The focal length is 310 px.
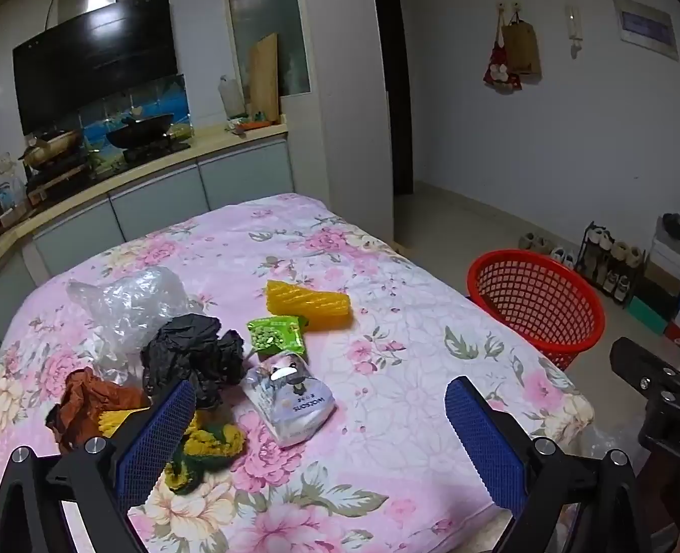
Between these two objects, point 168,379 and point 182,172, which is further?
point 182,172

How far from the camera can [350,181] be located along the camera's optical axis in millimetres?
1147

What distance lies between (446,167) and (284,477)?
8.105 ft

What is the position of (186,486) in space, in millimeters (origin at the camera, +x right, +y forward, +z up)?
(-104, 159, -144)

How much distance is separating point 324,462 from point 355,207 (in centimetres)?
110.9

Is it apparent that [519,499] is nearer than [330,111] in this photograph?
Yes

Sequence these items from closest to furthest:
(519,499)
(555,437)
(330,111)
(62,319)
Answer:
(519,499) < (555,437) < (62,319) < (330,111)

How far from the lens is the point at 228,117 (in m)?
1.42

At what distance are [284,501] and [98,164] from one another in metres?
1.72

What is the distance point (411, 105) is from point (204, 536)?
8.785 ft

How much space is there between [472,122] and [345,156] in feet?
4.49

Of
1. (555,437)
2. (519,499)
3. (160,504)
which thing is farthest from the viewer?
(555,437)

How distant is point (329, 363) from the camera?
0.26m

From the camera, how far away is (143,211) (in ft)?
3.19

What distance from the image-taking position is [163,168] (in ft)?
3.15

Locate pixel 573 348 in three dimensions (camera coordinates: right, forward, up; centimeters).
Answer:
(25.6, 26.1, -7.3)

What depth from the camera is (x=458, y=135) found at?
2.02 metres

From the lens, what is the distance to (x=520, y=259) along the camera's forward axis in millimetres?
424

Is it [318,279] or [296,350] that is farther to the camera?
[318,279]

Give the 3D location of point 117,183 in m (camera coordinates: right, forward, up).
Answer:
(-0.787, 0.872, 0.349)

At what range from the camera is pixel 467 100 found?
1795mm

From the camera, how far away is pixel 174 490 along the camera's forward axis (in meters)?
0.15

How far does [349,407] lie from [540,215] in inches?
82.20
